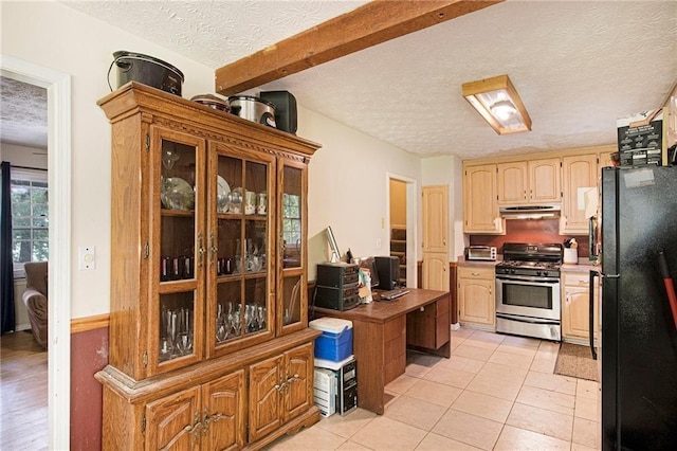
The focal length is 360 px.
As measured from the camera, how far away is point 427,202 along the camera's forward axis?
5.28 m

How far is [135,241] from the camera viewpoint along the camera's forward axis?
176 centimetres

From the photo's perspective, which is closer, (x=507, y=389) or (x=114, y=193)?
(x=114, y=193)

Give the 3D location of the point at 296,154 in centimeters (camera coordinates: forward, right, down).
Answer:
(264, -31, -53)

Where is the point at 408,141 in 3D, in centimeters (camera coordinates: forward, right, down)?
(435, 86, -102)

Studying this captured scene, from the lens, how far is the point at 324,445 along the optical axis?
7.77 ft

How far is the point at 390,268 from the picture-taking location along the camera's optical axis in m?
3.84

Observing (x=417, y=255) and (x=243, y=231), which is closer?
(x=243, y=231)

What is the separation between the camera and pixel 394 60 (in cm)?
231

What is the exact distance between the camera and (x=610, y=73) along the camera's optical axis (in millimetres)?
2436

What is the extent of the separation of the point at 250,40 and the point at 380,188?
2.47 metres

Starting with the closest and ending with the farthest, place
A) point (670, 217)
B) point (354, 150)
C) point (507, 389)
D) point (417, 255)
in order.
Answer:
1. point (670, 217)
2. point (507, 389)
3. point (354, 150)
4. point (417, 255)

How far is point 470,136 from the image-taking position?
4.08 meters

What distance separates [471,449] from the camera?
7.69ft

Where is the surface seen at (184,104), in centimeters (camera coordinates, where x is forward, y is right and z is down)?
(186, -80, -63)

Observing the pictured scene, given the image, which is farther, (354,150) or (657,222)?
(354,150)

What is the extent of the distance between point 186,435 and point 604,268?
237 cm

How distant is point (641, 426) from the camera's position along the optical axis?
1.82 metres

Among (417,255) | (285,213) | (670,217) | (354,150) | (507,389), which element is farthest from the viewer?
(417,255)

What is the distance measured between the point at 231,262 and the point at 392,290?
6.76 feet

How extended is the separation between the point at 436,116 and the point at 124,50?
2552 millimetres

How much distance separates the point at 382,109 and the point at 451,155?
2.24 metres

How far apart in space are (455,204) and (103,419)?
4.59 metres
